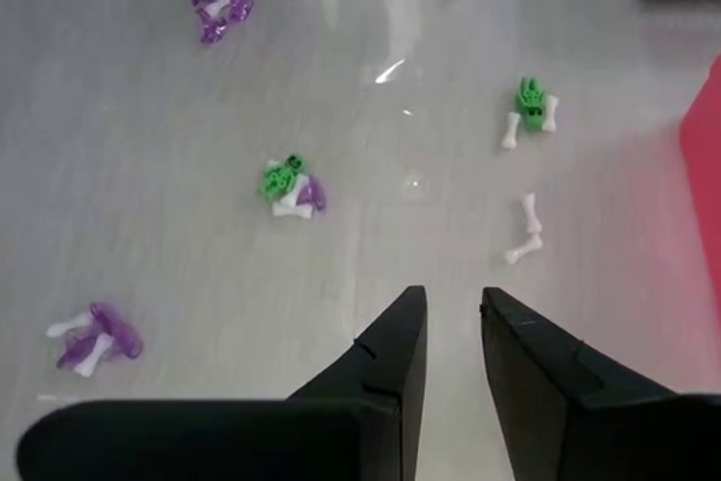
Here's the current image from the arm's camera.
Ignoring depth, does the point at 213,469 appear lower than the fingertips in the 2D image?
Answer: Yes.
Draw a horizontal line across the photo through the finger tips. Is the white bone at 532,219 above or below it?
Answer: The white bone at 532,219 appears above the finger tips in the photo.
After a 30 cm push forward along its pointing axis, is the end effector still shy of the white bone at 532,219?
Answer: No
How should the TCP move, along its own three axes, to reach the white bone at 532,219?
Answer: Go 5.3 cm right, 2.4 cm down and 14.9 cm forward.
